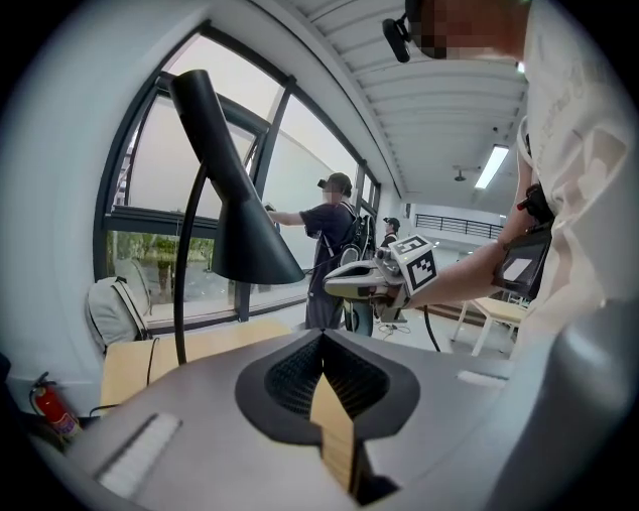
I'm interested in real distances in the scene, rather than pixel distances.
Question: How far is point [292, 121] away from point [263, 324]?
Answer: Around 1666 millimetres, point to point.

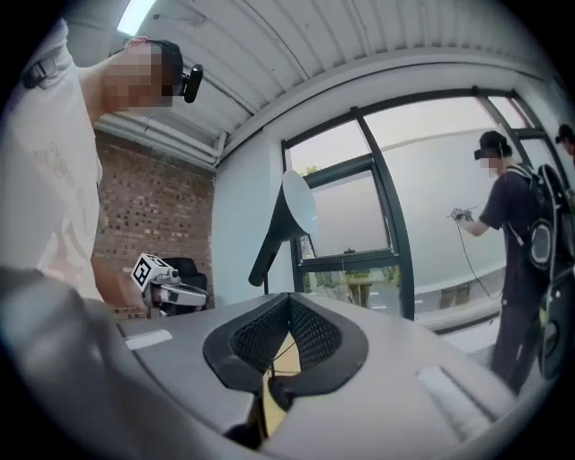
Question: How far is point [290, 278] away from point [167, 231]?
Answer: Around 1495 millimetres, point to point.

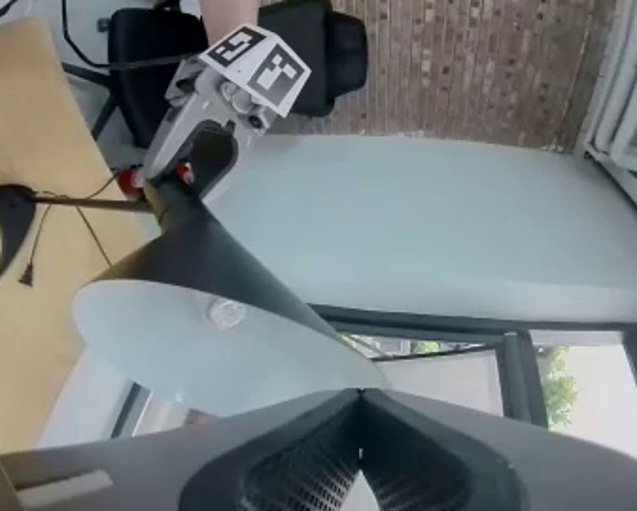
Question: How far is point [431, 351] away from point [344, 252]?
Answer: Around 590 millimetres, point to point.

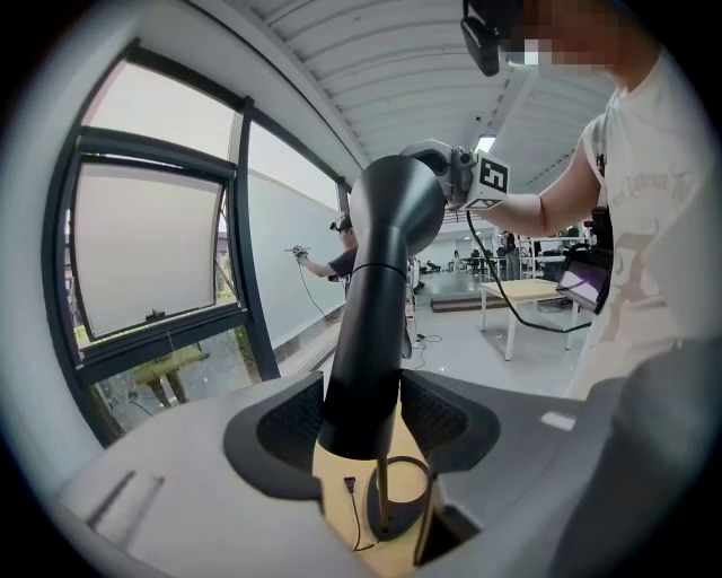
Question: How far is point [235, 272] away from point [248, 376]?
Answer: Around 686 millimetres, point to point.

